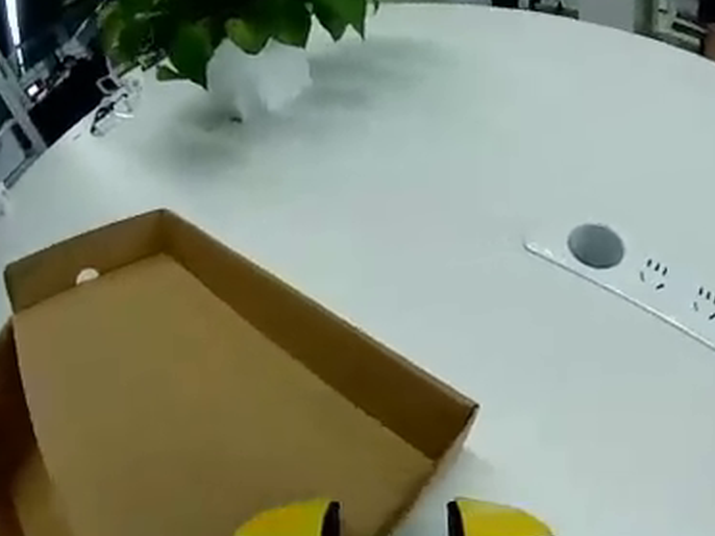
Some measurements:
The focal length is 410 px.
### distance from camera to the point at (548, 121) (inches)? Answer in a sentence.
It's roughly 13.7 inches from the lens.

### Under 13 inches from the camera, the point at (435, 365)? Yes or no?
Yes.

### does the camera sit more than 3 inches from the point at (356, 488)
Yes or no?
Yes.

